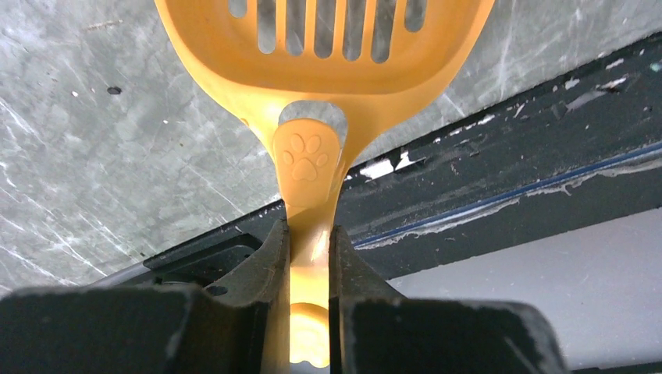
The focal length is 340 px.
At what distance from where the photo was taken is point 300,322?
150 millimetres

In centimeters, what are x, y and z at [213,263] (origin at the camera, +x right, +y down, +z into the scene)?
(-9.4, 6.0, 27.0)

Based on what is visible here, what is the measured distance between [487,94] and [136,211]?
9.31 inches

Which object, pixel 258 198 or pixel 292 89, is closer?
pixel 292 89

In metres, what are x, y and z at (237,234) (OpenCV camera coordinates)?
(-0.070, 0.035, 0.254)

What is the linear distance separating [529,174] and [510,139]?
0.03 meters

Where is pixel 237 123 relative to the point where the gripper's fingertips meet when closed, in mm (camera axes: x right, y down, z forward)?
(-43, -52, 29)

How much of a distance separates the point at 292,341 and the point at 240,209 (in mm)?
107

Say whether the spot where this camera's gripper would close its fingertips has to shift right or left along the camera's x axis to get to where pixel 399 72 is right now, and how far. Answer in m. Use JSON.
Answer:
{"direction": "right", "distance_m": 0.031}

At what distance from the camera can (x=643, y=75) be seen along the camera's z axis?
14.6 cm

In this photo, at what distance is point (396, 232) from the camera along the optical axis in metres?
0.24

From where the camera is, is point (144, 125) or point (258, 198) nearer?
point (144, 125)

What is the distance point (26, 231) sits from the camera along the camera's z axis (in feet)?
0.88

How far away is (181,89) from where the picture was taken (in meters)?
0.17

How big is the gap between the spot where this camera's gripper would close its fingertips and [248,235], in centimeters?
11.8

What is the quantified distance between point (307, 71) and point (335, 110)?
0.076ft

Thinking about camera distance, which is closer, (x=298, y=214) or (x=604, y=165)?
(x=298, y=214)

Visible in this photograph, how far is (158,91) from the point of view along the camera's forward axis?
0.545 ft

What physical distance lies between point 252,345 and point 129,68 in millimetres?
151

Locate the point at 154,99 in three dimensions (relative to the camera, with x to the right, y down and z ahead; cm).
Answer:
(-8.9, -4.6, 17.0)

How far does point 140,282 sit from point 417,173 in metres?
0.27

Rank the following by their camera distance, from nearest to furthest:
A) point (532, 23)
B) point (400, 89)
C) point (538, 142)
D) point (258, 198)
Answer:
point (400, 89) < point (532, 23) < point (538, 142) < point (258, 198)

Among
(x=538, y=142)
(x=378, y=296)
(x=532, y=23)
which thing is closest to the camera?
(x=378, y=296)

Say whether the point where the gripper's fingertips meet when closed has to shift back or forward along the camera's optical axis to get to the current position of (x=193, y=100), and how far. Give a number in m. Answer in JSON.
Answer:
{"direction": "forward", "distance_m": 0.020}

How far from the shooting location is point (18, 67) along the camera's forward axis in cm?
16.1

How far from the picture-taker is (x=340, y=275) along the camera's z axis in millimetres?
90

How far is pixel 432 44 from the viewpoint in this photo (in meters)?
0.11
